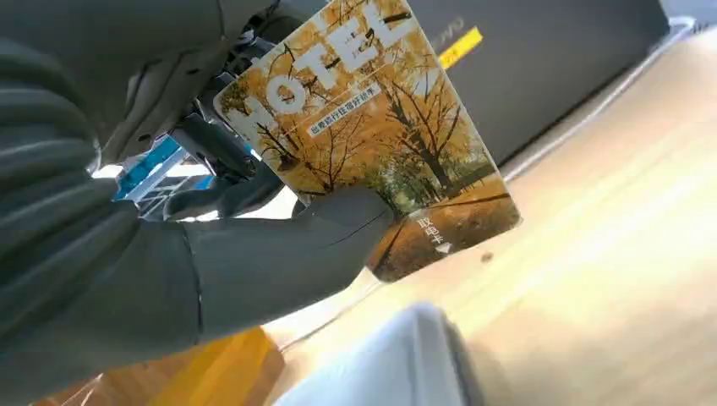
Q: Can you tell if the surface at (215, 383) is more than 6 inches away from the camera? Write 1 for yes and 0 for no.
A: 1
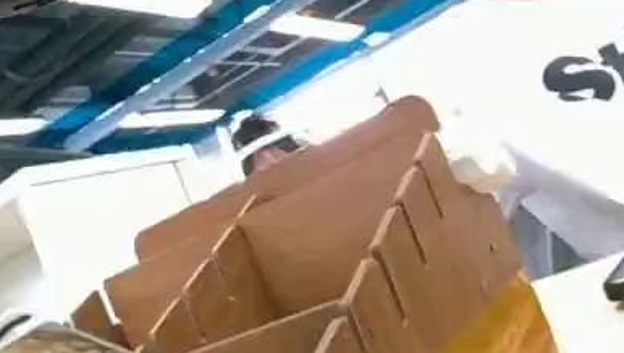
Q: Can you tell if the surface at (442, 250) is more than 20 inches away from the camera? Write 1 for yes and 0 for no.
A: 0
